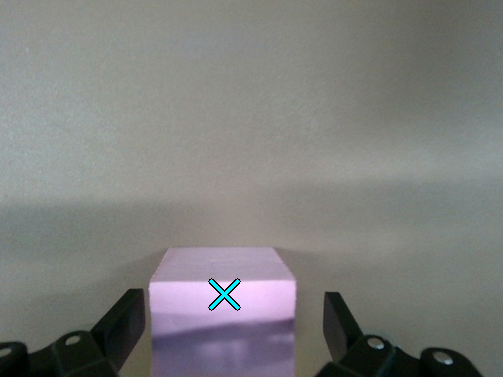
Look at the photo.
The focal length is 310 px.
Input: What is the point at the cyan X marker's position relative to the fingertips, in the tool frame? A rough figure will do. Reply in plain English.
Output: Move 2 millimeters to the left, 23 millimeters up and 38 millimeters back.
